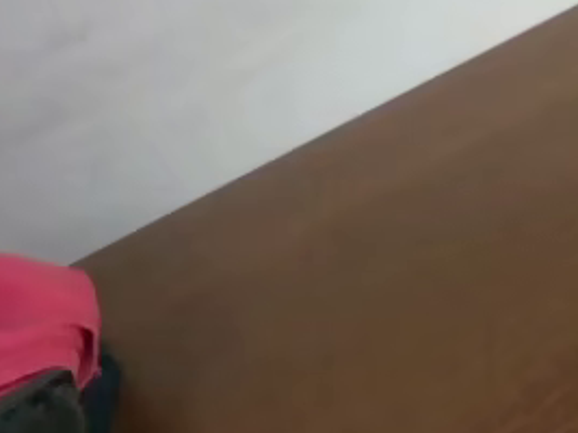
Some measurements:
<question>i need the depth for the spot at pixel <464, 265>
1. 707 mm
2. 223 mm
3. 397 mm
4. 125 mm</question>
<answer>3</answer>
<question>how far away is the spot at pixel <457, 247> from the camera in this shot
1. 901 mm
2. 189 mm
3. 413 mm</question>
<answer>3</answer>
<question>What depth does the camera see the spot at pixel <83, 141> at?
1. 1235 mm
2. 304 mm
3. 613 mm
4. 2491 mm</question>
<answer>3</answer>
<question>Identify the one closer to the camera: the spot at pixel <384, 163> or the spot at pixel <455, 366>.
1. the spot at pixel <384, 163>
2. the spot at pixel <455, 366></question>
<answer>2</answer>
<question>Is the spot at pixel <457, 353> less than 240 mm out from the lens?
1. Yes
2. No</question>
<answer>2</answer>
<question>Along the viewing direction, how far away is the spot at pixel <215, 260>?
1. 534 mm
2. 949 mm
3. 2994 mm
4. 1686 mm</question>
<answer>1</answer>
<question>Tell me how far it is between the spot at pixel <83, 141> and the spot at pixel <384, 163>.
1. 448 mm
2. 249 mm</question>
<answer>2</answer>
